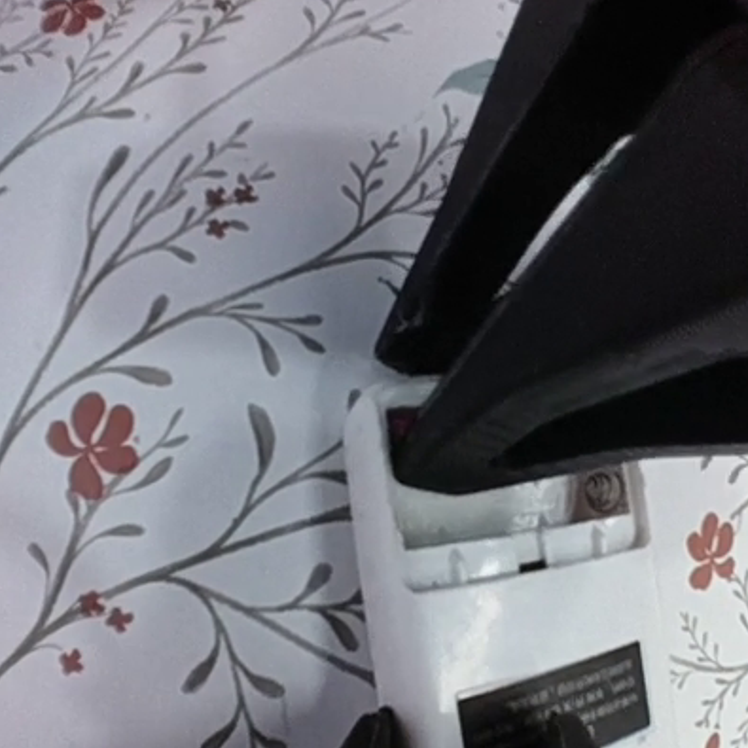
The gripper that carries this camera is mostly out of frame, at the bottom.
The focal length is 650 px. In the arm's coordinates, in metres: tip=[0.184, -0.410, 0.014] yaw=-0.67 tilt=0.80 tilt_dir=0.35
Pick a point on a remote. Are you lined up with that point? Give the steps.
Remote: pixel (493, 623)
Spot straight below the gripper: (470, 740)
Gap right in the picture ≈ 0.002 m
Gap up in the picture ≈ 0.020 m
Picture right, in the arm's axes = (cos(yaw), sin(yaw)) = (cos(-0.67), sin(-0.67)) = (0.784, -0.621)
Picture up, in the arm's axes = (-sin(yaw), cos(yaw)) = (0.621, 0.784)
Move = gap right * picture right + gap up * picture up = 0.002 * (0.784, -0.621) + 0.020 * (0.621, 0.784) = (0.014, 0.014) m
Goal = tip + move = (0.184, -0.410) + (0.014, 0.014) = (0.198, -0.396) m
Distance to move = sqrt(0.014^2 + 0.014^2) = 0.01980 m
Lined up (within 0.02 m)? 0.01980 < 0.02, so yes
